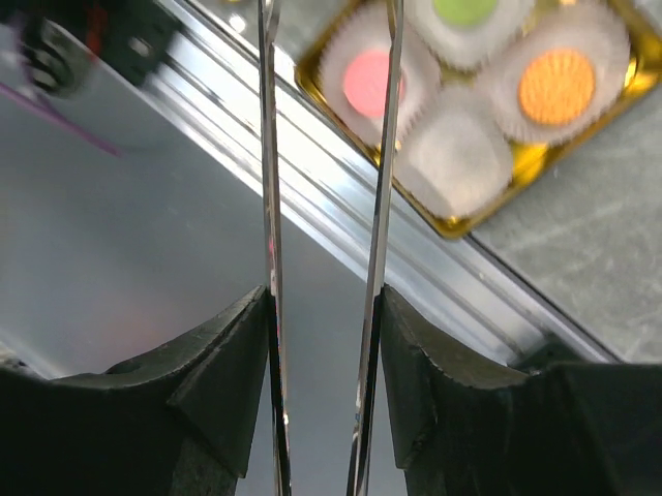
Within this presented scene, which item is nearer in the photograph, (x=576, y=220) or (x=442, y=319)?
(x=576, y=220)

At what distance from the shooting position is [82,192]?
424 millimetres

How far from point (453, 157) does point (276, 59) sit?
0.164 metres

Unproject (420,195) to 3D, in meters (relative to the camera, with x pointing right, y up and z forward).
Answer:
(0.065, 0.040, 0.326)

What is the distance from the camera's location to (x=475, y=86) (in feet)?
0.956

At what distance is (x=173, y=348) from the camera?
0.089 meters

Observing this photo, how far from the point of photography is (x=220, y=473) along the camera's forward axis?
0.289 feet

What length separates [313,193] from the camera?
36.3 cm

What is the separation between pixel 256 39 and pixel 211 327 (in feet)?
0.976

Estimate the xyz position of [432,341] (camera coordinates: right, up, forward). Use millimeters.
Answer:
(21, -22, 92)

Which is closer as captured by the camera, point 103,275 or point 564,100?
point 564,100

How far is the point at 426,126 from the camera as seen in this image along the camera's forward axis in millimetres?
309

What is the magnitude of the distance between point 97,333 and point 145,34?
346 mm

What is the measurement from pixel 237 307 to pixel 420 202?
0.233 m

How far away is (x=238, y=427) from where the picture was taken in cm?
10.2

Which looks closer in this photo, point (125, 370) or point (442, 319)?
point (125, 370)

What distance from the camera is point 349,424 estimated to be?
1.441ft

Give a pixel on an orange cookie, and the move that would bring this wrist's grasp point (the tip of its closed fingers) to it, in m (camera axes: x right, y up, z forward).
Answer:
(557,86), offset (0.155, 0.128, 0.127)
